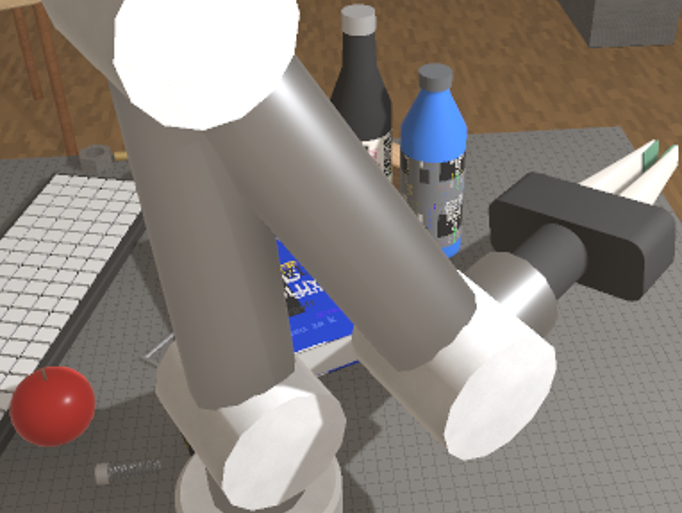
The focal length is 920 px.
Given the spot at (x=52, y=8) and the bolt at (x=125, y=470), return the one closer to the camera.
Answer:
The spot at (x=52, y=8) is the nearer one.
Given the spot at (x=256, y=445) and the spot at (x=247, y=143), return the one closer to the camera.
Answer:
The spot at (x=247, y=143) is the nearer one.
Given the spot at (x=393, y=354) and the spot at (x=579, y=327), return the one closer to the camera.
Answer:
The spot at (x=393, y=354) is the nearer one.
Given the spot at (x=397, y=195) and the spot at (x=97, y=177), return the one closer to the camera.
Answer:
The spot at (x=397, y=195) is the nearer one.
Give the 3D distance separating the bolt at (x=125, y=470) and the spot at (x=52, y=8). [cm]
Answer:
~38.0 centimeters
